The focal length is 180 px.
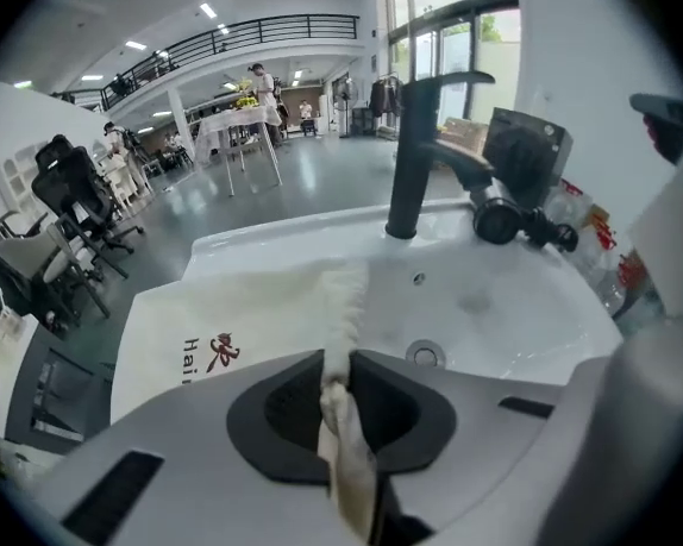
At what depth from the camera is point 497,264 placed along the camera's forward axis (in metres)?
0.21

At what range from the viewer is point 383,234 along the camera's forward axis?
0.24 m

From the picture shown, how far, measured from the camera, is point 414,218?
217 mm

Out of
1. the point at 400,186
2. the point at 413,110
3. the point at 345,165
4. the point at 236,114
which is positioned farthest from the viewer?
the point at 345,165

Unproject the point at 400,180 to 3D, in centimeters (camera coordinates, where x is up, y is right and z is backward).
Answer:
(10.5, 6.8, -18.5)

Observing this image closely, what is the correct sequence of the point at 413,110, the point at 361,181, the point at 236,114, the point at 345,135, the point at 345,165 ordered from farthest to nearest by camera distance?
the point at 345,135, the point at 345,165, the point at 361,181, the point at 236,114, the point at 413,110

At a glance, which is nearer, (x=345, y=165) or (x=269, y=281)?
(x=269, y=281)

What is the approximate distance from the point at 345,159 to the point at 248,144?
4.374 ft

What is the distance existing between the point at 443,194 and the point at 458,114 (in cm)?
206.1

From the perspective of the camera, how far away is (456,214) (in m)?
0.28

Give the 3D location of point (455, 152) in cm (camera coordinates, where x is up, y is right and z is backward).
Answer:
(9.7, 9.4, -11.5)

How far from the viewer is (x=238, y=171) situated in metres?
2.08

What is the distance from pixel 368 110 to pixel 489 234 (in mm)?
5126

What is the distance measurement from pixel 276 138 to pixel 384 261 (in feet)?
13.95

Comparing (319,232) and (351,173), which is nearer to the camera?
(319,232)

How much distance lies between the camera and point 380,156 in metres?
2.28

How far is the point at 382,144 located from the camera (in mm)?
2949

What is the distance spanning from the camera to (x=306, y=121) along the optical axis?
4.96 m

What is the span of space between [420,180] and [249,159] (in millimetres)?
3458

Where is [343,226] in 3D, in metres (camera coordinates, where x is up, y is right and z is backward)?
(0.067, 0.003, -0.254)

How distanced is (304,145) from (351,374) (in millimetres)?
4133

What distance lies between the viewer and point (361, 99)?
11.262 feet
